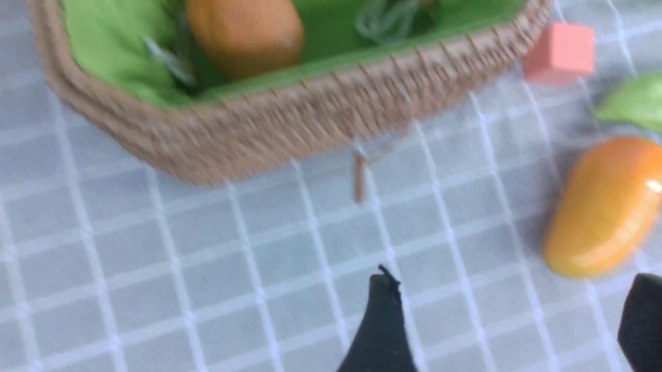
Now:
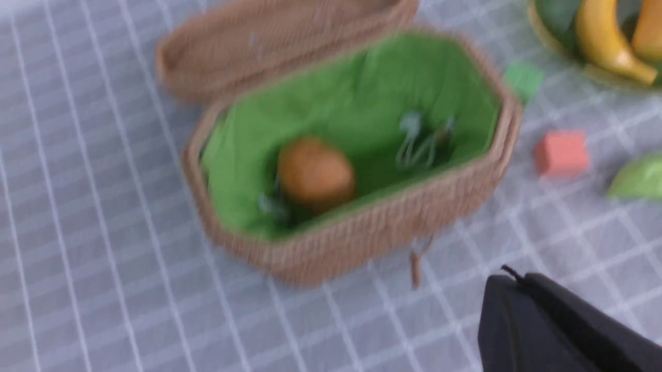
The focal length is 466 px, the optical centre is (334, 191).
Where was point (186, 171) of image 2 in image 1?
out of view
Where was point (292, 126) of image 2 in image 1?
out of view
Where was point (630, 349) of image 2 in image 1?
on the gripper
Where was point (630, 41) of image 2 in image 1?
out of view
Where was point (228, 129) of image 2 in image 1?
out of view
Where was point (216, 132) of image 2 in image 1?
out of view
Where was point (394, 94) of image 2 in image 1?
out of view
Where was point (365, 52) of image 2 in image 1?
out of view
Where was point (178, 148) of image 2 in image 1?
out of view
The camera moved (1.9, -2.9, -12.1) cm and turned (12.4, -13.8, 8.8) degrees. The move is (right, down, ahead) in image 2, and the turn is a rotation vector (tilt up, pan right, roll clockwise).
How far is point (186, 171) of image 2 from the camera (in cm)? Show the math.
In image 1: out of view, so can't triangulate
Estimated depth: about 37.8 cm
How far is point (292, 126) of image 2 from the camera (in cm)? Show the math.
In image 1: out of view, so can't triangulate
Estimated depth: about 43.6 cm
